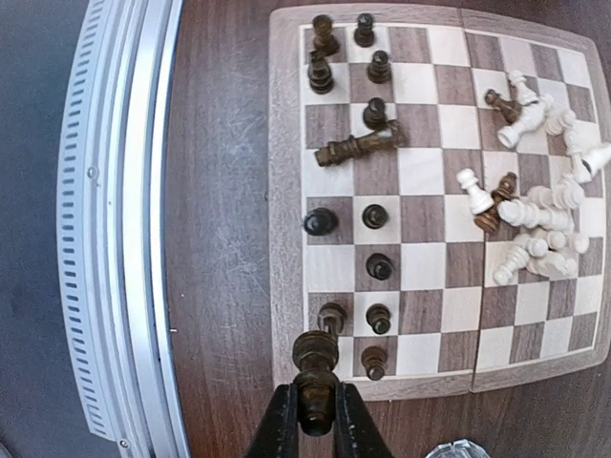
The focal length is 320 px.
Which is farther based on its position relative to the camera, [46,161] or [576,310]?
[46,161]

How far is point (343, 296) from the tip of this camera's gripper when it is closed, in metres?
0.11

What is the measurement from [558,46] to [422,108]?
0.485 ft

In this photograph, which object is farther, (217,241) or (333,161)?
(217,241)

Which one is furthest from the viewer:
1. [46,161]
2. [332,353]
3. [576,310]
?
[46,161]

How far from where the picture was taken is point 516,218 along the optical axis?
0.17 meters

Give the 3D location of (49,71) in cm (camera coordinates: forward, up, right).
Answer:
(24.8, 17.1, -28.8)

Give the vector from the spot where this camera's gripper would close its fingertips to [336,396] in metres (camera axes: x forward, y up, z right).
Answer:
(-0.010, 0.007, 0.006)

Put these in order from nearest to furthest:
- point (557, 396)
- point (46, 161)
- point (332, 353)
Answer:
point (332, 353) < point (557, 396) < point (46, 161)

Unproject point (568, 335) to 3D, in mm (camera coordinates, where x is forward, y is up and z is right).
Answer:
(189, -86, 203)

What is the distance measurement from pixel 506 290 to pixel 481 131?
0.11 m

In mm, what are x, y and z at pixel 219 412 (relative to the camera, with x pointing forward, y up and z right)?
(241, -161, -79)

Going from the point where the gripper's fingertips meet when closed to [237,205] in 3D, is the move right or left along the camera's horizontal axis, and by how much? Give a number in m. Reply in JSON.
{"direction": "left", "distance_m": 0.055}

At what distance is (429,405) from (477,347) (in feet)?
0.23

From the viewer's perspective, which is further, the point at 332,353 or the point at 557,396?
the point at 557,396

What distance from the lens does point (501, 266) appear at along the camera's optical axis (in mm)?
181

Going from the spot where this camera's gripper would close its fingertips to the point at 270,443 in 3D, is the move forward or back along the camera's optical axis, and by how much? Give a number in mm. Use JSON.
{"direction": "back", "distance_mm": 30}

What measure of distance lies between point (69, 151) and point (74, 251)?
9.6 centimetres

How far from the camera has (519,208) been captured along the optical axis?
16.7 cm

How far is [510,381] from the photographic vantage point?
19.3 cm

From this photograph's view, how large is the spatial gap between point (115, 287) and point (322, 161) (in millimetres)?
208

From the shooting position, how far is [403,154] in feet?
0.65

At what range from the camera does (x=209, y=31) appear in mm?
233

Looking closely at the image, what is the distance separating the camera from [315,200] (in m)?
0.20

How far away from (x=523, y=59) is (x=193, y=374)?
14.43 inches

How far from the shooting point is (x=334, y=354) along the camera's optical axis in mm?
107

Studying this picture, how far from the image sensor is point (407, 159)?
0.649 ft
